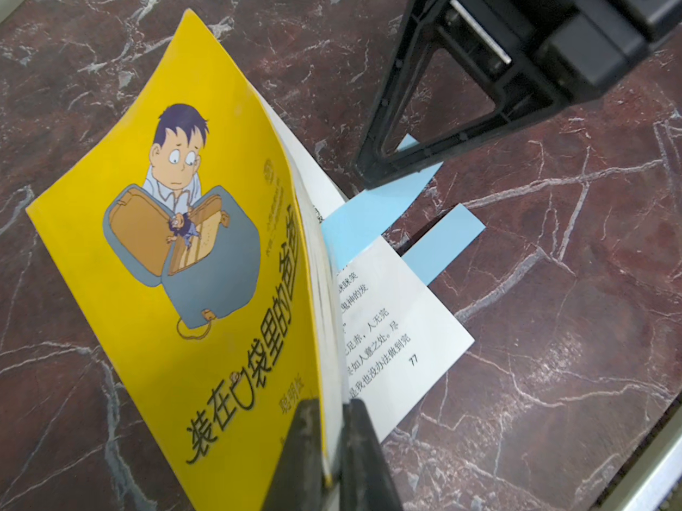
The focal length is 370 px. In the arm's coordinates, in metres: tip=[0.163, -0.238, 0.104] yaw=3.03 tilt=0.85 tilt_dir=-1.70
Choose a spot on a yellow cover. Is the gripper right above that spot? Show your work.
Yellow cover: pixel (193, 292)
Going straight down, the gripper lands at: (325, 388)
Gap right in the picture ≈ -0.066 m
Gap up in the picture ≈ 0.043 m
Picture right, in the arm's axes = (cos(yaw), sin(yaw)) = (cos(3.03), sin(3.03)) = (-0.994, 0.111)
Picture up, in the arm's axes = (-sin(yaw), cos(yaw)) = (-0.111, -0.994)
Move = gap right · picture right + gap up · picture up = -0.066 · (-0.994, 0.111) + 0.043 · (-0.111, -0.994) = (0.061, -0.050) m
Target = tip + move = (0.163, -0.238) + (0.061, -0.050) = (0.224, -0.288) m
Distance to move = √(0.061² + (-0.050)²) = 0.079 m
Lined up (within 0.02 m)? 0.079 ≥ 0.02, so no
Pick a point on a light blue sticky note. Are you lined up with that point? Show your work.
Light blue sticky note: pixel (436, 250)
Going straight down, the gripper lands at: (325, 388)
Gap right in the picture ≈ 0.063 m
Gap up in the picture ≈ 0.067 m
Picture right, in the arm's axes = (cos(yaw), sin(yaw)) = (cos(3.03), sin(3.03)) = (-0.994, 0.111)
Picture up, in the arm's axes = (-sin(yaw), cos(yaw)) = (-0.111, -0.994)
Move = gap right · picture right + gap up · picture up = 0.063 · (-0.994, 0.111) + 0.067 · (-0.111, -0.994) = (-0.070, -0.060) m
Target = tip + move = (0.163, -0.238) + (-0.070, -0.060) = (0.093, -0.298) m
Distance to move = √((-0.070)² + (-0.060)²) = 0.092 m
Lined up (within 0.02 m)? 0.092 ≥ 0.02, so no
